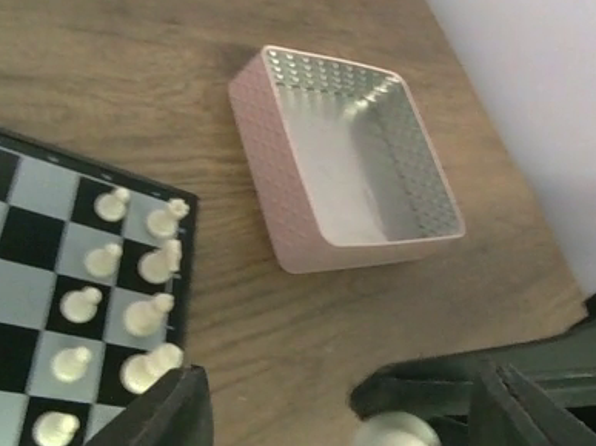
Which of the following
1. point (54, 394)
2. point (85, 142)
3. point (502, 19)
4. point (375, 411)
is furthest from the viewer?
point (502, 19)

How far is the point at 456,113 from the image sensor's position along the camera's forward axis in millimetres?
709

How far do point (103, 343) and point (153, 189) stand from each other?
0.103 metres

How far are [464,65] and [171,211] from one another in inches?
23.29

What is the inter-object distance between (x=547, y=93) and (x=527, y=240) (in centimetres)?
21.1

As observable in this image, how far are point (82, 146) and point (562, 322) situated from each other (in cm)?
52.5

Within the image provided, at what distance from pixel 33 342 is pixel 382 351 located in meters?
0.258

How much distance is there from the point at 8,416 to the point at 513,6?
73.3cm

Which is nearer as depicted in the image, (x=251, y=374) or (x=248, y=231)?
(x=251, y=374)

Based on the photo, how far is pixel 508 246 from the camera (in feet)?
2.132

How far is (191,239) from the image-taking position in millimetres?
390

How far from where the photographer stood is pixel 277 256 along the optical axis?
444 millimetres

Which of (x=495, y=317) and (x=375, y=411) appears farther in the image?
(x=495, y=317)

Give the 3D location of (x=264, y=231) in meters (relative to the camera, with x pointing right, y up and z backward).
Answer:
(-0.024, -0.006, -0.449)

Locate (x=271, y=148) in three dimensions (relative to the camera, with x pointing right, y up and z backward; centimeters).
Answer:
(-1.9, 5.6, -44.7)

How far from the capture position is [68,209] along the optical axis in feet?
1.138

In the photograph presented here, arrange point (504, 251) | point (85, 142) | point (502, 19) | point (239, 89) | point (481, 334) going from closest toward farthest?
point (85, 142), point (239, 89), point (481, 334), point (504, 251), point (502, 19)

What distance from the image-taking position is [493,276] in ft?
1.986

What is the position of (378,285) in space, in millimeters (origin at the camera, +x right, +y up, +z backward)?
(66, -51, -498)

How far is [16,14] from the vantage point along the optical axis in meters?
0.399

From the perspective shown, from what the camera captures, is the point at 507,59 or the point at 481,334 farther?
the point at 507,59

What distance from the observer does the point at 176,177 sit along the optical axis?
0.422 metres

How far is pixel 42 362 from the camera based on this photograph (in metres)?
0.306
